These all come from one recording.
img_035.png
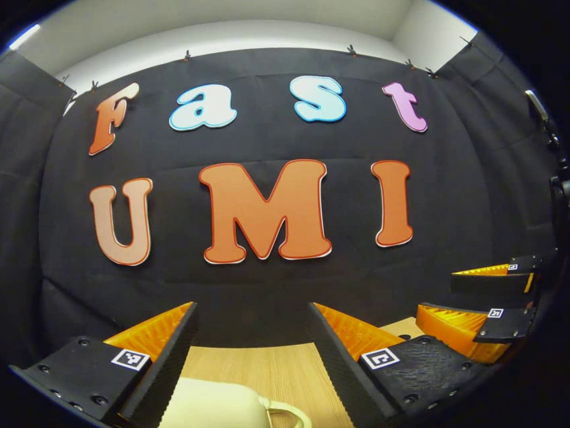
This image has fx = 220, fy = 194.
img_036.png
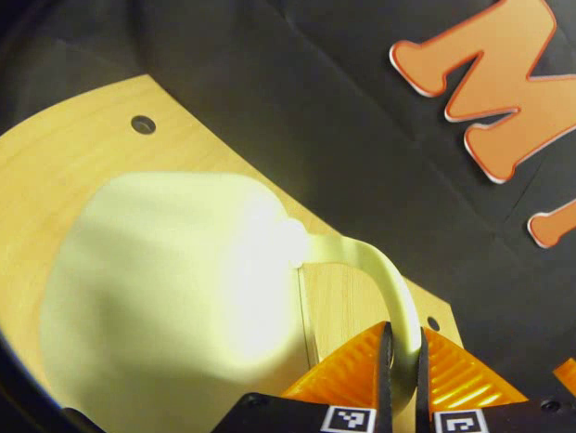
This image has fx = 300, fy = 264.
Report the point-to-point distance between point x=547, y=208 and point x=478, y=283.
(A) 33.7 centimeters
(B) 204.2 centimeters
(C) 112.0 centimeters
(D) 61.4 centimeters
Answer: A
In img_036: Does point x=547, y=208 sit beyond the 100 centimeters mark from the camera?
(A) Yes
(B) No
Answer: B
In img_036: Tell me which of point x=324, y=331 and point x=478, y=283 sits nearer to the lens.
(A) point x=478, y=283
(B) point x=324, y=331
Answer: B
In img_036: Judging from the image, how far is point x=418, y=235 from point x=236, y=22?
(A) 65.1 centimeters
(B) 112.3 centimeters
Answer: A
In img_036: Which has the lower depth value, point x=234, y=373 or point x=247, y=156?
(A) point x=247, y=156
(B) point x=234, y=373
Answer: B
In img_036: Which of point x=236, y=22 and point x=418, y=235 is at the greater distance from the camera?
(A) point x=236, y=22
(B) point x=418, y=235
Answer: B
